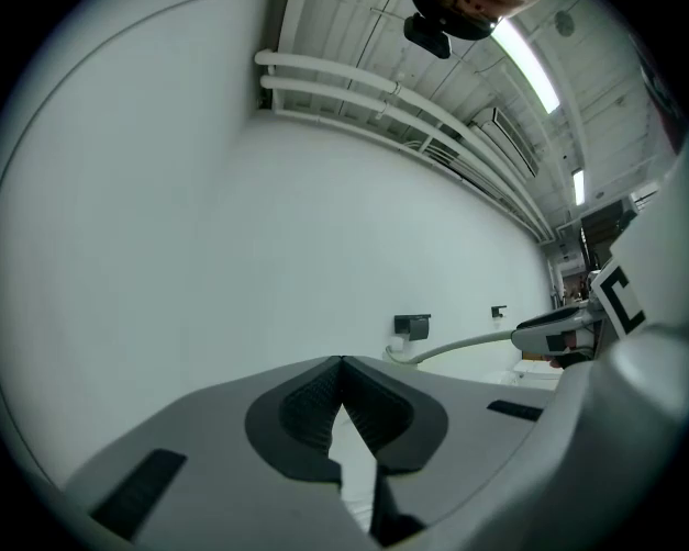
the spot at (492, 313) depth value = 46.6 inches
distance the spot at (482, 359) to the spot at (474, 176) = 81.5 inches
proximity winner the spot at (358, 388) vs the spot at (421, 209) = the spot at (358, 388)
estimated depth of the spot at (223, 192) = 28.3 inches
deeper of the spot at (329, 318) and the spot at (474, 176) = the spot at (474, 176)
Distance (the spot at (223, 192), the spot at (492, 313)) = 86.3 inches
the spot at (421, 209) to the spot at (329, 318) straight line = 42.3 inches
